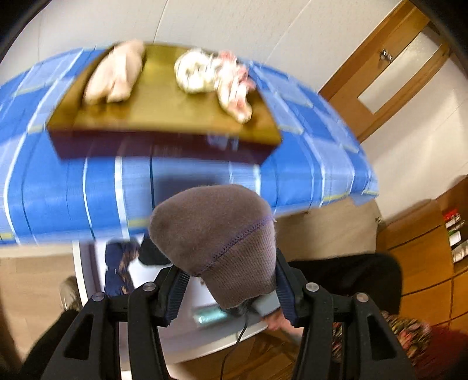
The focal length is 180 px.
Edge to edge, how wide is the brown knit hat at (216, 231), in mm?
Something like 56 millimetres.

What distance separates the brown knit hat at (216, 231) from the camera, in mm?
The depth is 84 millimetres.

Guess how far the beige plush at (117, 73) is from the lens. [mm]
It's roughly 161 millimetres from the lens.

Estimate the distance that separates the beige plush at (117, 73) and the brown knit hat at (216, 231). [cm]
approx 25.7 centimetres

